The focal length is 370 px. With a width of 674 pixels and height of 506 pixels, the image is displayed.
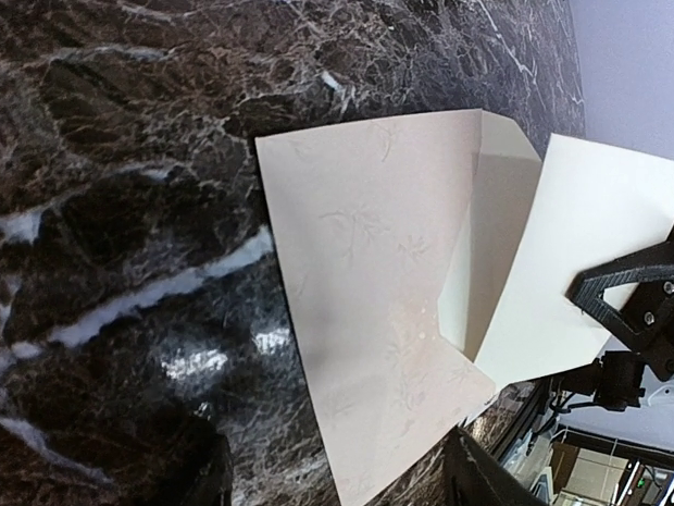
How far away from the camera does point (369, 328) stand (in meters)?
0.13

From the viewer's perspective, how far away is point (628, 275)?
138 mm

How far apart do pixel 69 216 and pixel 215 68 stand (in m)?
0.05

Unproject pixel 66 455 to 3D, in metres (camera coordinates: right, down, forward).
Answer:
(-0.063, 0.047, 0.062)

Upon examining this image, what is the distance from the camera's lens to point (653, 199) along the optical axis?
12.5cm

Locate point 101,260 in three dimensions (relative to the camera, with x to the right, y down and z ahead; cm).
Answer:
(-5.0, 0.2, 6.8)

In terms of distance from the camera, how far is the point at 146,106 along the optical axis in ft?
0.23

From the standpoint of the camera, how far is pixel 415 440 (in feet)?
0.57

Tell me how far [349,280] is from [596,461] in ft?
24.12

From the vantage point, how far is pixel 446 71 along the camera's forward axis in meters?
0.16

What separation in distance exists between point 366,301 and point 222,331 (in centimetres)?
5.6

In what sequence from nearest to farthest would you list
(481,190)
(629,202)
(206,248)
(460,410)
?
(206,248) → (629,202) → (481,190) → (460,410)

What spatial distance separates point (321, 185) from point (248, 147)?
2.7 cm

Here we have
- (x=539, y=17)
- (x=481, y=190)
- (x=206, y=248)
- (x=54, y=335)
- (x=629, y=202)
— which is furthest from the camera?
(x=539, y=17)

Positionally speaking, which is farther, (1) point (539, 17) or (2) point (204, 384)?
(1) point (539, 17)

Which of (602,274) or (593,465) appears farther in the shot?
(593,465)

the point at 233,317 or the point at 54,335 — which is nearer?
the point at 54,335

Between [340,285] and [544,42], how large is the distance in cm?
37.5

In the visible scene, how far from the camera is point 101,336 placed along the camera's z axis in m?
0.07

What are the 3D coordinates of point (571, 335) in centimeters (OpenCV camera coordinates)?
(12.6, 4.4, 17.0)

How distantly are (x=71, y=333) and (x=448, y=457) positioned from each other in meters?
0.09

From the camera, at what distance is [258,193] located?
0.10 meters

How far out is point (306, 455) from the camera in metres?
0.12
